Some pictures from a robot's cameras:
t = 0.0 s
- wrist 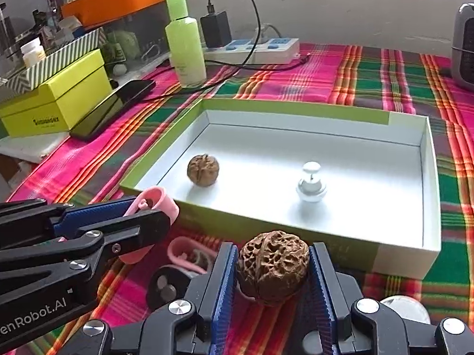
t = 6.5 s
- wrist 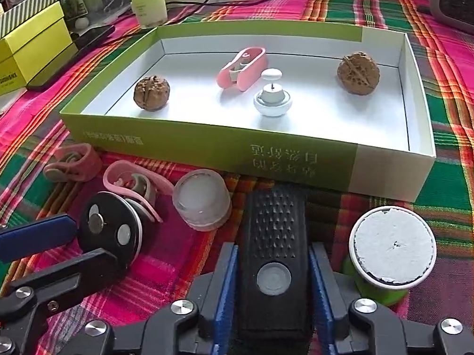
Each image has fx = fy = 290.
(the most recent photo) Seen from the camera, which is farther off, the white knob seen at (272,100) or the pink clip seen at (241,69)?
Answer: the pink clip
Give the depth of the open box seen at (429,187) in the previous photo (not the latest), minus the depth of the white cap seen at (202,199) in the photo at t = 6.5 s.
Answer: 0.064 meters
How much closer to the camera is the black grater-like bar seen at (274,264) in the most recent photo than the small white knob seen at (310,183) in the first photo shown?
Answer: 0.109 meters
